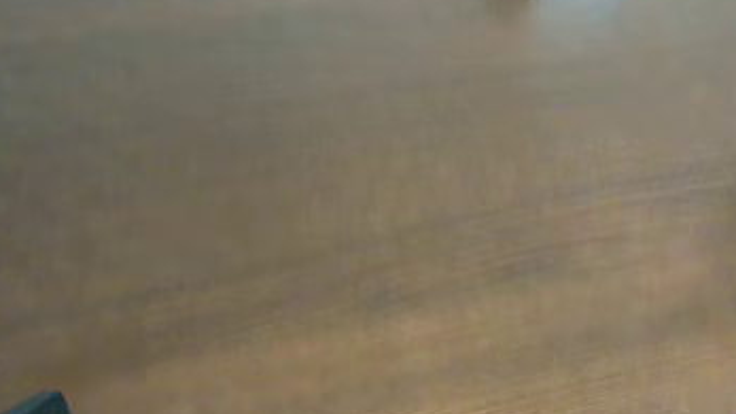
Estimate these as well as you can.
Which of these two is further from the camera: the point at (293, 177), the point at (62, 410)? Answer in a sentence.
The point at (293, 177) is further.
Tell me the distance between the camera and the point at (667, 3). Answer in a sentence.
It's roughly 516 millimetres from the lens.
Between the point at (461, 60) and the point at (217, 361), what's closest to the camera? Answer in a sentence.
The point at (217, 361) is in front.
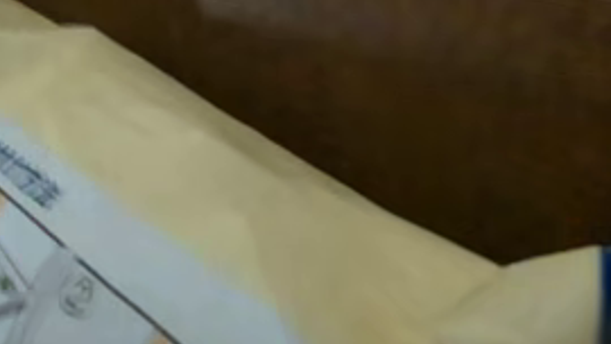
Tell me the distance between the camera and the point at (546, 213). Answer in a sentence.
It's roughly 93 millimetres from the lens.
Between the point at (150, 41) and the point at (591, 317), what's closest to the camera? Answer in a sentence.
The point at (591, 317) is in front.
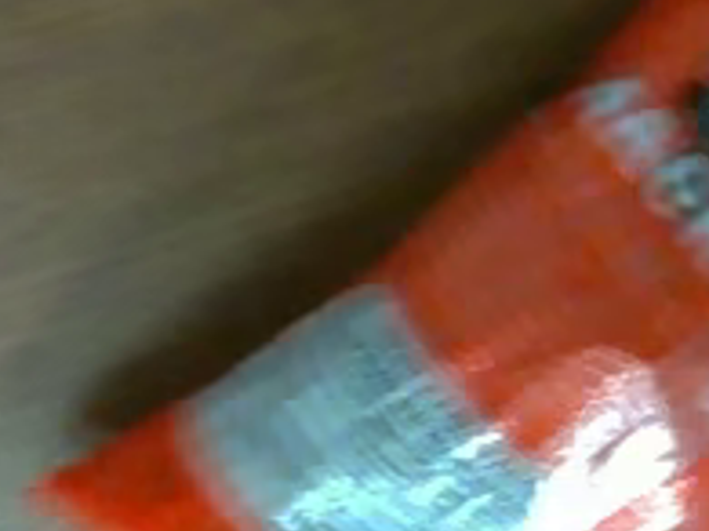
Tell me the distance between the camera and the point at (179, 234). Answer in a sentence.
It's roughly 169 millimetres from the lens.
